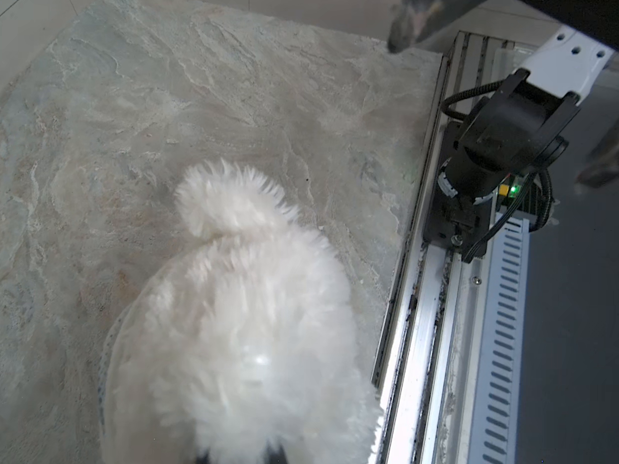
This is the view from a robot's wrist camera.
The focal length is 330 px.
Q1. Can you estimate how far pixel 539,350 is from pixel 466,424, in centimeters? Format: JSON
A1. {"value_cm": 11.9}

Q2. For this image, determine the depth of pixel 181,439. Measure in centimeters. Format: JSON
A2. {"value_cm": 6.8}

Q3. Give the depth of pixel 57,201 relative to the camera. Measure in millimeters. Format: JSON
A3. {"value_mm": 421}

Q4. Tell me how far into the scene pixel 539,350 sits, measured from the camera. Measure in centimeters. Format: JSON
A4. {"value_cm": 42.9}

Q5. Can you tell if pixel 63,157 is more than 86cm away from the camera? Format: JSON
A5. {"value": false}

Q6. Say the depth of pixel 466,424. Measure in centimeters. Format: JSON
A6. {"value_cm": 38.3}

